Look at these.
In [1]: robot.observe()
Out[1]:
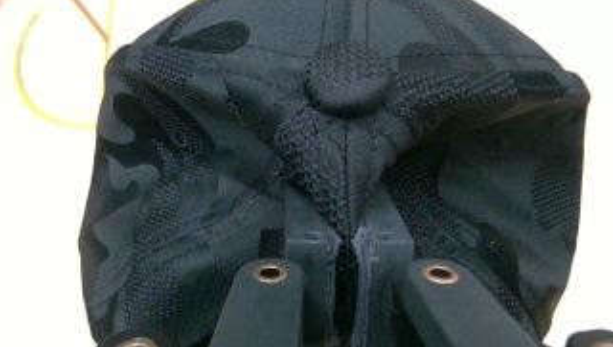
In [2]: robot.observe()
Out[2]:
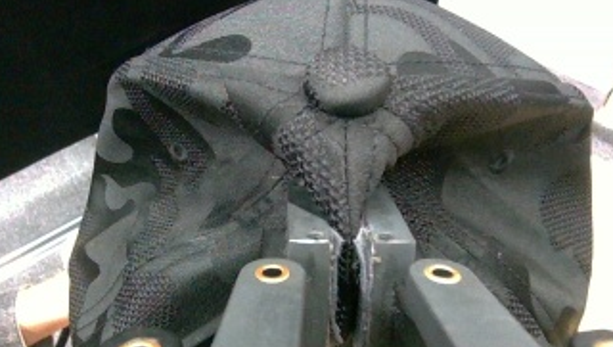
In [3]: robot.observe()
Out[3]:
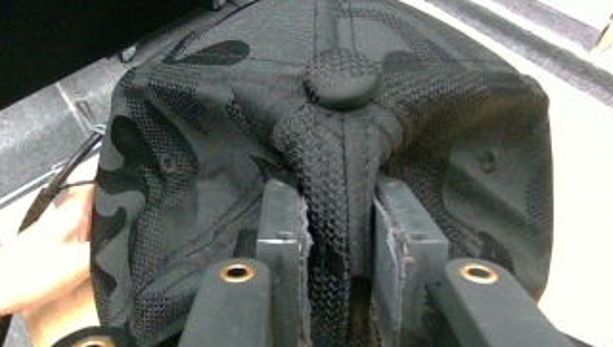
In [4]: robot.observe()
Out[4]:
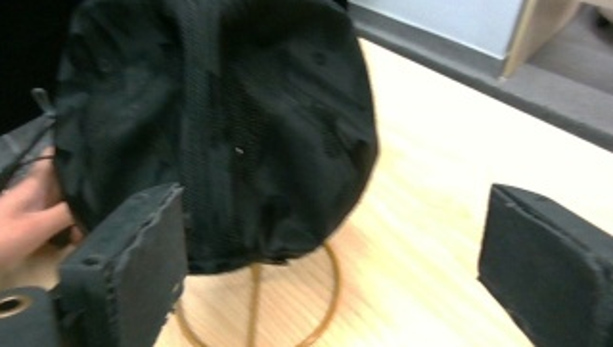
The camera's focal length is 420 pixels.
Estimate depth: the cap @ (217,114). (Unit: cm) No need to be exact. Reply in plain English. The z-distance from the camera to the cap @ (217,114) is 17 centimetres.
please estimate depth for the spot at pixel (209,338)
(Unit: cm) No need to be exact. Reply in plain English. Seen from the camera, the spot at pixel (209,338) lies at a depth of 36 centimetres.
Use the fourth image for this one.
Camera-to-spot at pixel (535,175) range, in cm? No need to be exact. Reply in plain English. From where the picture was taken, the spot at pixel (535,175) is about 47 centimetres away.
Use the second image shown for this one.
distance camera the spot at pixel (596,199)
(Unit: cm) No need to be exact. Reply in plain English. The image puts the spot at pixel (596,199) at a depth of 48 centimetres.
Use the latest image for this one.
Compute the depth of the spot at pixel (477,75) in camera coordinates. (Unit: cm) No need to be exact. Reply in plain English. Measured from the camera, the spot at pixel (477,75) is 158 centimetres away.
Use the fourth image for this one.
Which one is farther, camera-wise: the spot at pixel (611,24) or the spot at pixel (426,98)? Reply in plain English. Out of the spot at pixel (611,24) and the spot at pixel (426,98), the one further from the camera is the spot at pixel (611,24).
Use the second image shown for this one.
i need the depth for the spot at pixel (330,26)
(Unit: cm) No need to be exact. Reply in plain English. The camera sees the spot at pixel (330,26) at a depth of 12 centimetres.
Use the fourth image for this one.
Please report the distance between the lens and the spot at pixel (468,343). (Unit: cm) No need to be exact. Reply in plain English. The distance between the camera and the spot at pixel (468,343) comes out to 35 centimetres.
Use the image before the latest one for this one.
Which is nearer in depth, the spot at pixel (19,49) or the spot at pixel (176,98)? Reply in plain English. Of the spot at pixel (19,49) and the spot at pixel (176,98), the camera is closer to the spot at pixel (176,98).
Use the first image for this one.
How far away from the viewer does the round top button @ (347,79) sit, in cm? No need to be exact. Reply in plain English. From where the picture was taken, the round top button @ (347,79) is about 9 centimetres away.
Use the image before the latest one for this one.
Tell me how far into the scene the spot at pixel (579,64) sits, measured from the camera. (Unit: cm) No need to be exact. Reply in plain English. The image puts the spot at pixel (579,64) at a depth of 135 centimetres.
